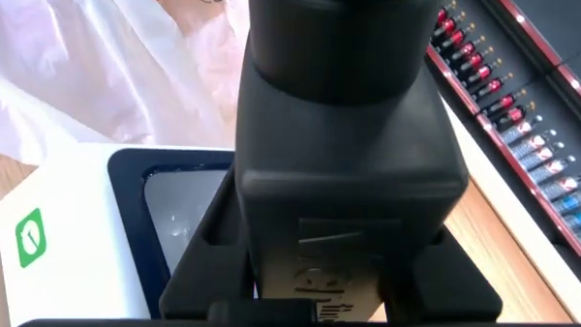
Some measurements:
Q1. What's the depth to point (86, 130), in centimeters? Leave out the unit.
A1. 14.4

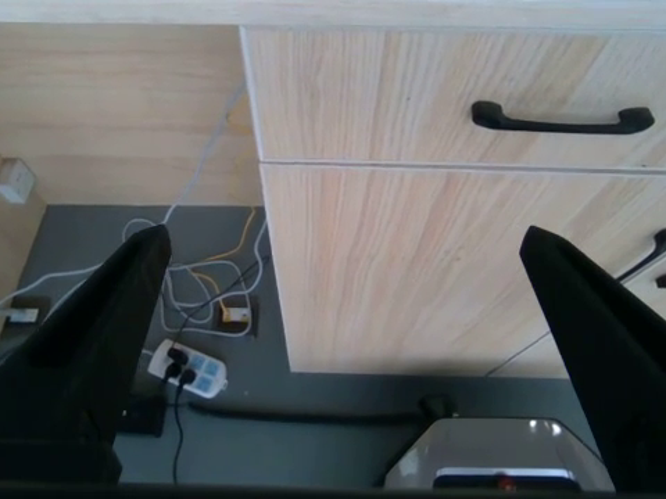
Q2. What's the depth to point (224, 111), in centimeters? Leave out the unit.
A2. 91.4

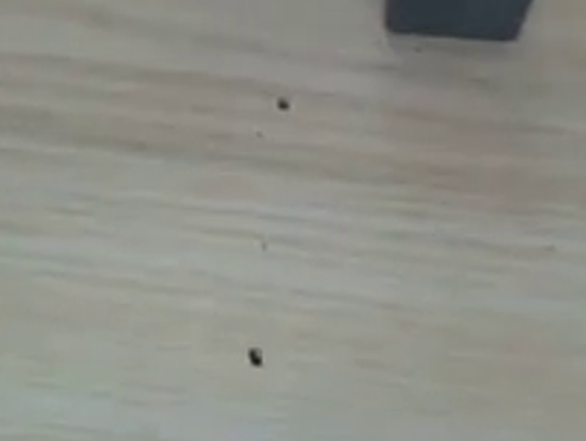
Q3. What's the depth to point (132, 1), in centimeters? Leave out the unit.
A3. 24.1

